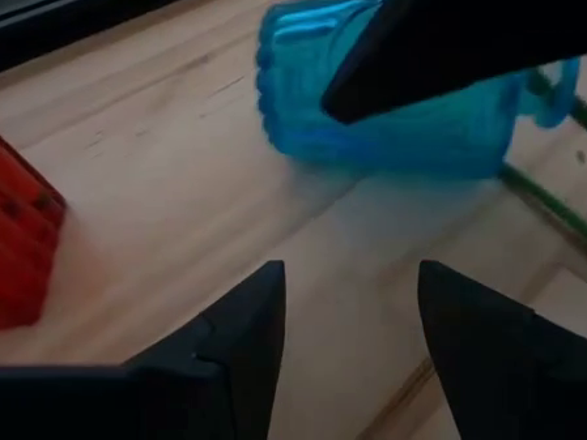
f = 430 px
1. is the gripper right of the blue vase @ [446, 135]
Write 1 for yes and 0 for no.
0
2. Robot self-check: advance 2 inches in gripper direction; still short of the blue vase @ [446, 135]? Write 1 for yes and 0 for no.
0
